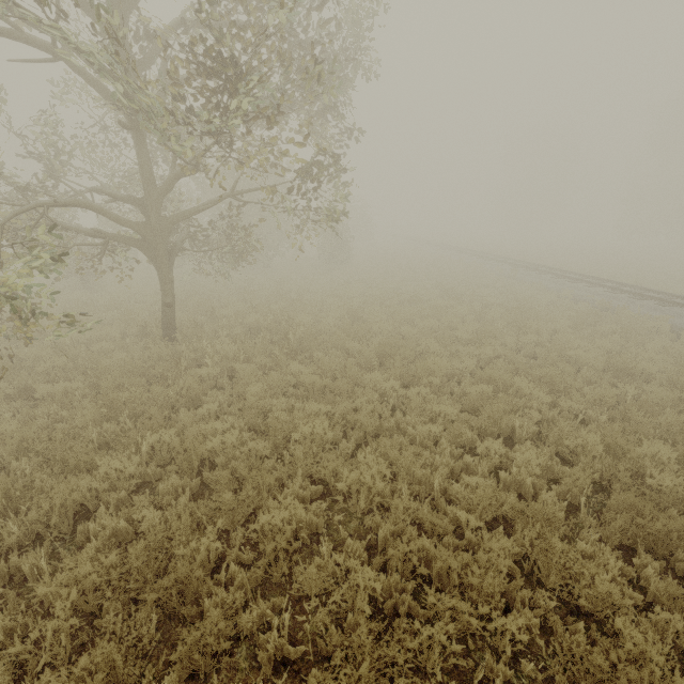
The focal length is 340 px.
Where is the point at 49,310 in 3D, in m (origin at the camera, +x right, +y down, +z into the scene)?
(-10.48, -1.13, 12.27)

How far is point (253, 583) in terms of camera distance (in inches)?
152

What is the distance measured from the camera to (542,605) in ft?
12.2

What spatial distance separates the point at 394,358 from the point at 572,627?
578 cm

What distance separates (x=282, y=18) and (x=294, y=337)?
6835 millimetres

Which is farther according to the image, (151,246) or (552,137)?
(552,137)

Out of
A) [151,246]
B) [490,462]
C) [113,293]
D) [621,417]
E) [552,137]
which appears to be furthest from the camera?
[552,137]

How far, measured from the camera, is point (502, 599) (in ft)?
11.6

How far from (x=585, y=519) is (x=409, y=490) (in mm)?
2409

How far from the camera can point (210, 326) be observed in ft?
36.9

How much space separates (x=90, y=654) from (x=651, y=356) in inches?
505

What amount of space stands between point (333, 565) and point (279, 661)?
3.02 ft

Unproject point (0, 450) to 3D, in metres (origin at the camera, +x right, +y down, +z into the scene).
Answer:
(-5.50, 1.75, 5.51)

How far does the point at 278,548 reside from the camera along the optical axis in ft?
12.7

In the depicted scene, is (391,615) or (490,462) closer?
(391,615)

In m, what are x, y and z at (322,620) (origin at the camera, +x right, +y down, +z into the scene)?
(-0.21, 2.90, 3.56)

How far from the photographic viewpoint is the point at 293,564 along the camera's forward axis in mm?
4145

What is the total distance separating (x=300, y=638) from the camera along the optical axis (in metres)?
3.44

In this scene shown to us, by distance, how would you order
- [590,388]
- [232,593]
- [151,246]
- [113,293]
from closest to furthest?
[232,593] < [590,388] < [151,246] < [113,293]

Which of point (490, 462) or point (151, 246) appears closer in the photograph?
point (490, 462)

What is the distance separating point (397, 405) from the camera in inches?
294

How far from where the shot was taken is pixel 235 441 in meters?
5.51
